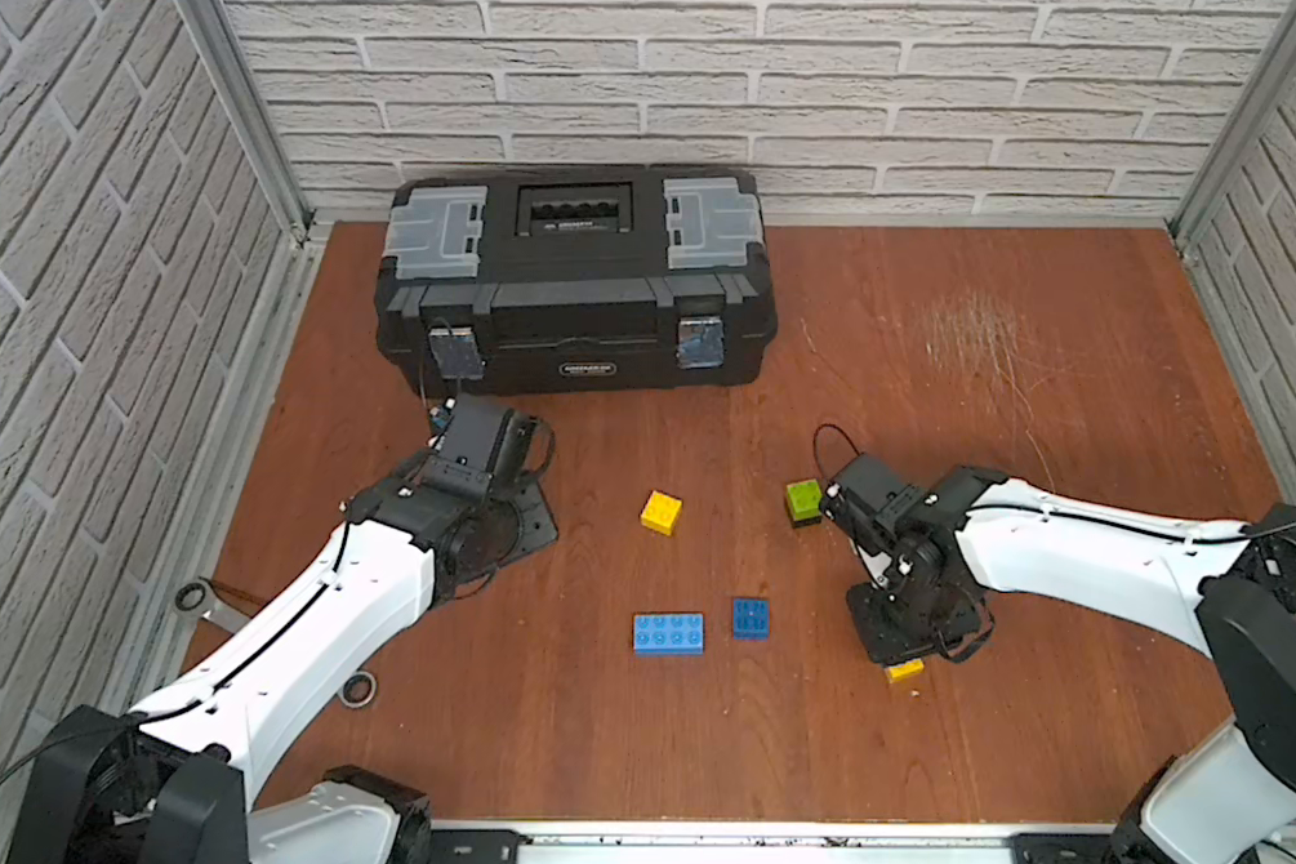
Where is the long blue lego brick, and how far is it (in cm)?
(657, 635), 87.2 cm
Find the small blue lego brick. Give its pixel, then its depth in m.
(752, 618), 0.882 m
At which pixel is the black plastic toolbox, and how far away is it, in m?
(568, 281), 0.934 m
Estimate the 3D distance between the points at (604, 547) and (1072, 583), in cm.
49.7
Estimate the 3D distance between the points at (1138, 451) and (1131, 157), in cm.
40.1
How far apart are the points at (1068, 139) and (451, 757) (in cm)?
98.3
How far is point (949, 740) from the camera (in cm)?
83.0
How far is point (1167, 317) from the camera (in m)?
1.141
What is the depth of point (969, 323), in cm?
113.2
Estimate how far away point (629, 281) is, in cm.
93.2
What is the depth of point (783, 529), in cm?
96.0
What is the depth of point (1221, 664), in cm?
47.5
